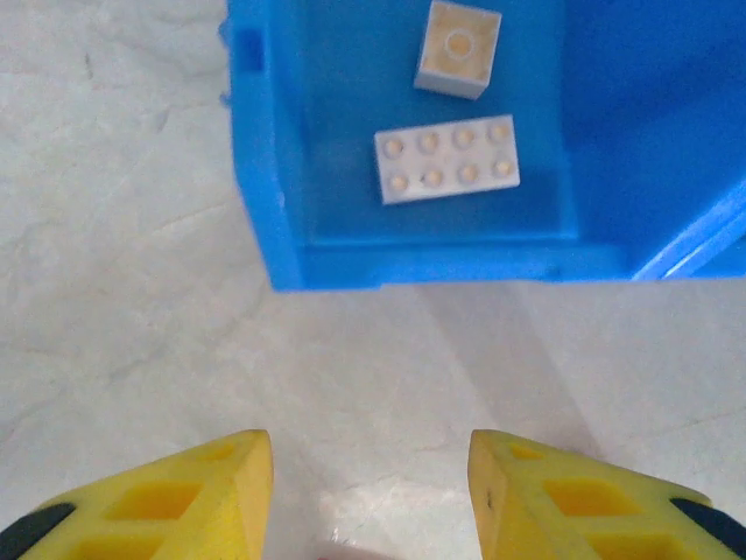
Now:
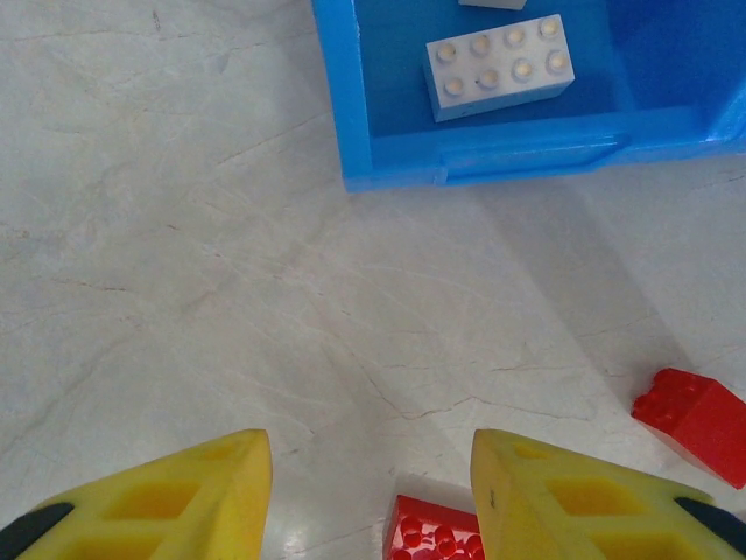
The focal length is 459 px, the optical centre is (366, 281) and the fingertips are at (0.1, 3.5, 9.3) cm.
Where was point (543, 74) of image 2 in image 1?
[488, 178]
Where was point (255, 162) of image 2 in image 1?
[194, 230]
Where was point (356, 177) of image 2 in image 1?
[286, 289]
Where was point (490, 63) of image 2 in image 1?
[436, 162]
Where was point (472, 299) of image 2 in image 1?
[403, 382]
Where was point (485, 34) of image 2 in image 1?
[435, 131]
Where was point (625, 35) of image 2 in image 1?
[573, 145]
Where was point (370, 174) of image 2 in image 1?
[301, 289]
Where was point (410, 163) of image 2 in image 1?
[343, 282]
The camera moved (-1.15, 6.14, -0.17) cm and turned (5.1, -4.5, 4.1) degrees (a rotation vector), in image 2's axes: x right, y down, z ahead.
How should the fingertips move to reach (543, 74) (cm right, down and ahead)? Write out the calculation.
Same point in image 1: (488, 178)
Lens distortion: small
Corrected for the turn = (488, 178) rotated by (-5.1, 4.5, -4.1) degrees = (519, 209)
Shift in y = 209 − 74 = 135 px
Pixels from centre = 209 − 281 = -72 px
Depth = (focal length × move down − pixels from centre × move ahead) ÷ shift = (459 × 6.14 − (-72) × (-0.17)) ÷ 135 = (2818.26 − 12.24) ÷ 135 = 2806.02 ÷ 135 = 20.8 cm
Right of the camera = (x − centre x) × depth ÷ focal length = (543 − 366) × 20.8 ÷ 459 = 8.0 cm
Down from the camera = (y − centre y) × depth ÷ focal length = (74 − 281) × 20.8 ÷ 459 = -9.4 cm
Offset = (right, down, depth) − fingertips = (8.0, -9.4, 20.8) − (0.1, 3.5, 9.3) = (7.9, -12.9, 11.5) cm
Between the fingers? no
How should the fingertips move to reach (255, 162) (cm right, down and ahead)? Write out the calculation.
Same point in image 1: (194, 230)
Lens distortion: small
Corrected for the turn = (194, 230) rotated by (-5.1, 4.5, -4.1) degrees = (233, 283)
Shift in y = 283 − 162 = 121 px
Pixels from centre = 283 − 281 = 2 px
Depth = (focal length × move down − pixels from centre × move ahead) ÷ shift = (459 × 6.14 − 2 × (-0.17)) ÷ 121 = (2818.26 − (-0.34)) ÷ 121 = 2818.6 ÷ 121 = 23.3 cm
Right of the camera = (x − centre x) × depth ÷ focal length = (255 − 366) × 23.3 ÷ 459 = -5.6 cm
Down from the camera = (y − centre y) × depth ÷ focal length = (162 − 281) × 23.3 ÷ 459 = -6.0 cm
Offset = (right, down, depth) − fingertips = (-5.6, -6.0, 23.3) − (0.1, 3.5, 9.3) = (-5.7, -9.5, 14.0) cm
Between the fingers? no
